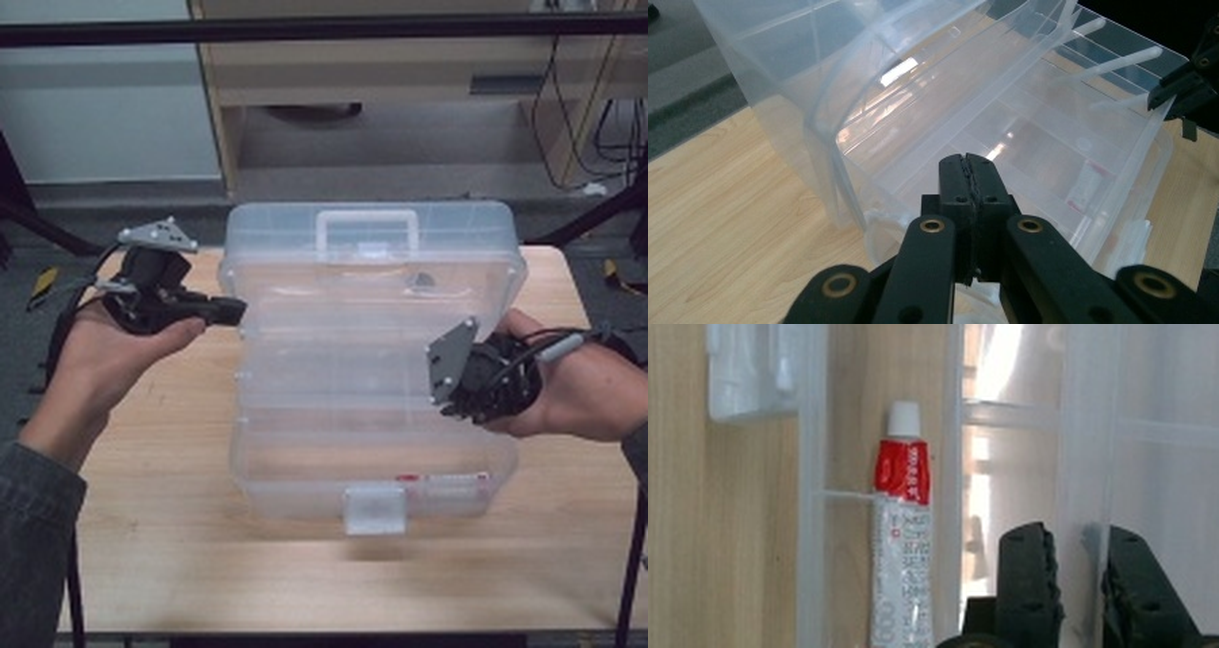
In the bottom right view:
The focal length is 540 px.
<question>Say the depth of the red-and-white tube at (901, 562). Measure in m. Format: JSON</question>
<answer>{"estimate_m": 0.245}</answer>
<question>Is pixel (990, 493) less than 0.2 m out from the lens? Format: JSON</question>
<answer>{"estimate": false}</answer>
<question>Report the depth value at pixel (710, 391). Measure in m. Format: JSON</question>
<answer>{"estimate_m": 0.204}</answer>
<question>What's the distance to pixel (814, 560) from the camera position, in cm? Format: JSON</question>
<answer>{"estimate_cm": 25.7}</answer>
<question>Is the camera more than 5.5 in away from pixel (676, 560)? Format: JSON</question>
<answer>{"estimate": true}</answer>
